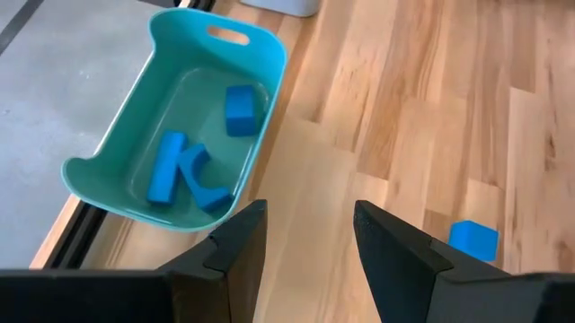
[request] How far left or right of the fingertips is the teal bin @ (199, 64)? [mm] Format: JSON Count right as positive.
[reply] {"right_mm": -118}
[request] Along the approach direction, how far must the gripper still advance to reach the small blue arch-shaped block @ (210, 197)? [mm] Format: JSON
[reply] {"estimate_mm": 149}
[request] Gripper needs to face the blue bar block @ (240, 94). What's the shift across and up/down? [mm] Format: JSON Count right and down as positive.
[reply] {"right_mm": -66, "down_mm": -18}
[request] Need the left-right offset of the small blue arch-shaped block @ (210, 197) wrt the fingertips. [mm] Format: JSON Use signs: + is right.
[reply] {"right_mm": -85}
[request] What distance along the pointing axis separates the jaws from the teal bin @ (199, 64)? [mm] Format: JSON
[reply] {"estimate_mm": 265}
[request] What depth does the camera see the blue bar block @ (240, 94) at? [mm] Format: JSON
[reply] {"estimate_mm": 324}
